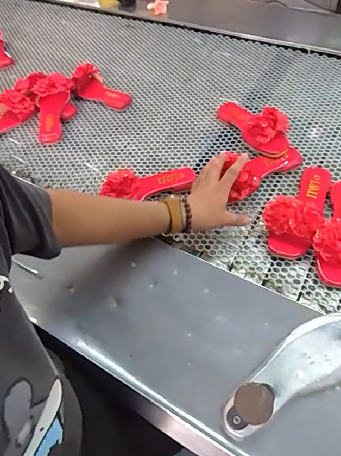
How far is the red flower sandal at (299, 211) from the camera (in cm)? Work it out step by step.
Edges: (320, 167), (275, 254)
True span ≈ 19.8 cm
Span in the image = sqrt((320 - 275)^2 + (254 - 167)^2) = 98 px
Focal length ≈ 350 px
Depth = focal length * true span / span in the image = 350 * 19.8 / 98 = 70.7 cm
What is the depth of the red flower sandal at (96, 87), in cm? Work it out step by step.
Edges: (75, 68), (124, 109)
True span ≈ 19.3 cm
Span in the image = sqrt((124 - 75)^2 + (109 - 68)^2) = 64 px
Depth = focal length * true span / span in the image = 350 * 19.3 / 64 = 105.5 cm
